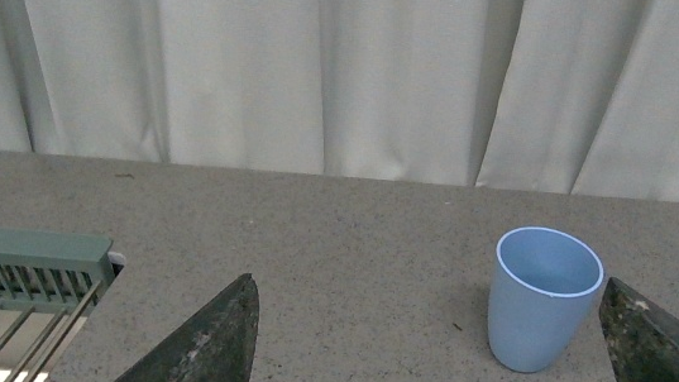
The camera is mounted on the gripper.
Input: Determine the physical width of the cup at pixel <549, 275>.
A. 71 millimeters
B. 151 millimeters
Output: A.
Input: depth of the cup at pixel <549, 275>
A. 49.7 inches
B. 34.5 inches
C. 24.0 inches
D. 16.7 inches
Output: D.
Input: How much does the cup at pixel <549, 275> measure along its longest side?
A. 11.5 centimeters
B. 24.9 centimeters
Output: A.
